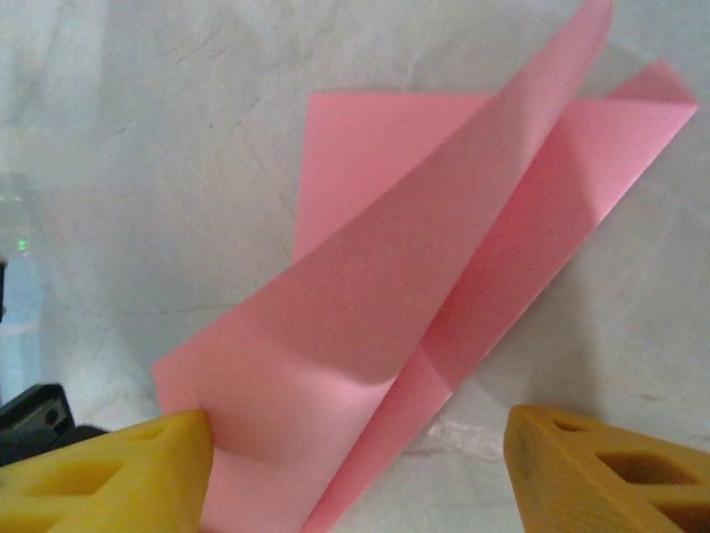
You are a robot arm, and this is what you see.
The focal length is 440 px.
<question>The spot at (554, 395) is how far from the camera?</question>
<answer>about 91 mm</answer>
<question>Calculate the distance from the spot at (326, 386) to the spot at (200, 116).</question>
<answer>about 109 mm</answer>
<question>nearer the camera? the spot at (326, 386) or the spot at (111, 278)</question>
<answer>the spot at (326, 386)</answer>
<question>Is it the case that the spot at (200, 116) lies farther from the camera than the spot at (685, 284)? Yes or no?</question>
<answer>yes</answer>
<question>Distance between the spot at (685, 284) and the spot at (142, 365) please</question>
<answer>about 210 mm</answer>
